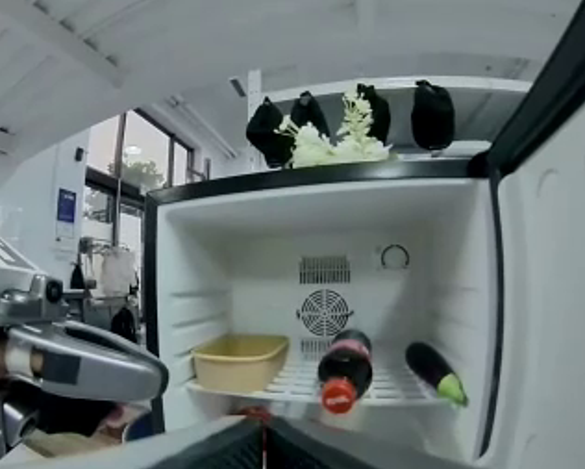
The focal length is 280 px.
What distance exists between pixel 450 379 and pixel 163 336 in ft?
1.157

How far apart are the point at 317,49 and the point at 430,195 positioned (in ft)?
6.208

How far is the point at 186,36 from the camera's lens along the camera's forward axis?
176.7cm

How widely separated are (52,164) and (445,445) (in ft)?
14.763

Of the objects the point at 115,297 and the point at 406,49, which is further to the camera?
the point at 115,297

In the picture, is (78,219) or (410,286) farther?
(78,219)

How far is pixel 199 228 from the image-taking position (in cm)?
39.8

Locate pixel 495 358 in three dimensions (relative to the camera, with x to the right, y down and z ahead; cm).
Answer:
(19.8, 11.1, 22.3)

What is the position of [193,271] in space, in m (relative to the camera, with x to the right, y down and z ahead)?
(-0.144, 0.052, 0.387)

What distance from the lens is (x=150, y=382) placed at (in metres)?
0.144

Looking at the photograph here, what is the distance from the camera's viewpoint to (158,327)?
1.004ft

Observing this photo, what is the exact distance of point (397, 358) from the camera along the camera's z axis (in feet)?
1.381

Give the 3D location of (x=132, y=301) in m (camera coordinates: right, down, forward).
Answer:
(-2.546, 1.012, 3.930)

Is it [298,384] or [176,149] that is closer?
[298,384]

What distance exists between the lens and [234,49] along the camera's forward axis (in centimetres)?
181.4

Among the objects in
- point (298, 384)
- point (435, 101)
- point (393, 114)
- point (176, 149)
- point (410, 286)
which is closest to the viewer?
point (298, 384)

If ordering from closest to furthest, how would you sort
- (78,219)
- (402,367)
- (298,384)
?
(298,384) → (402,367) → (78,219)

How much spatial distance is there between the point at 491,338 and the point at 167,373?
289 millimetres

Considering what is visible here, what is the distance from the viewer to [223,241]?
0.482m

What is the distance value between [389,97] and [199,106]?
5.237 m

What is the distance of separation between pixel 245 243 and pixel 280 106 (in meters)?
0.782

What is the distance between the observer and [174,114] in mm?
5310

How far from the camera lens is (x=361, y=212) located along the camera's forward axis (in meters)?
0.376
